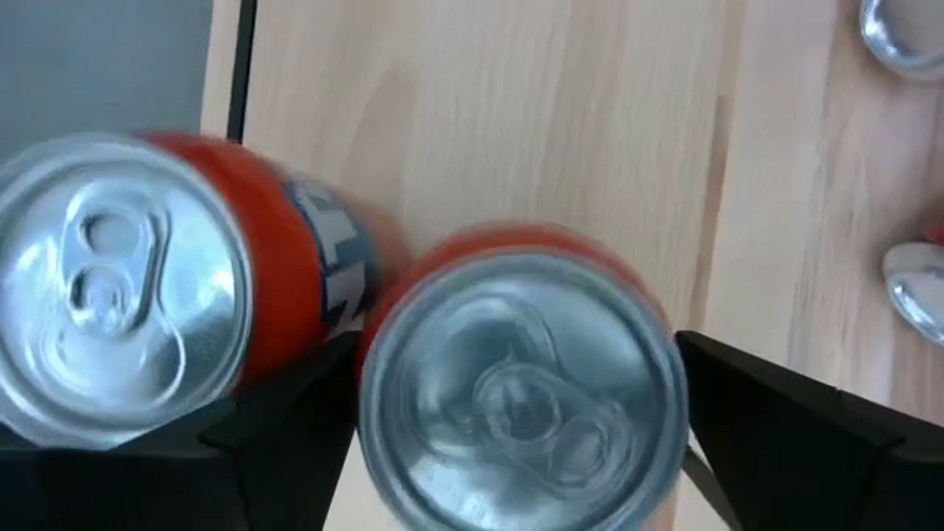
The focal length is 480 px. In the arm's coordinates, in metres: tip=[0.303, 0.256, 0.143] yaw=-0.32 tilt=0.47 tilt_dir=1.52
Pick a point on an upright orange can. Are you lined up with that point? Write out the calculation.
Upright orange can: at (519, 391)
Where the gripper would land: (520, 353)
Error right in the image: about 0.001 m
Error up in the image: about -0.004 m
Image right, in the arm's axes = (cos(yaw), sin(yaw)) = (cos(-0.32), sin(-0.32)) = (0.949, -0.315)
Image up, in the arm's axes = (-sin(yaw), cos(yaw)) = (0.315, 0.949)
Move = error right * image right + error up * image up = 0.001 * (0.949, -0.315) + (-0.004) * (0.315, 0.949) = (0.000, -0.004) m
New position = tip + move = (0.303, 0.256) + (0.000, -0.004) = (0.303, 0.252) m
Distance to move = sqrt(0.000^2 + (-0.004)^2) = 0.004 m
Lined up (within 0.02 m)? 0.004 < 0.02, so yes
